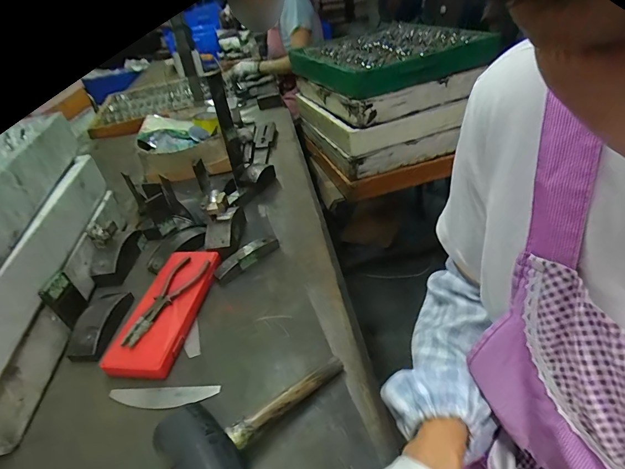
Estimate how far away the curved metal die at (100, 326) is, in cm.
61.0
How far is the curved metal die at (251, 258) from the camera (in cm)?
70.0
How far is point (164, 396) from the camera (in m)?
0.493
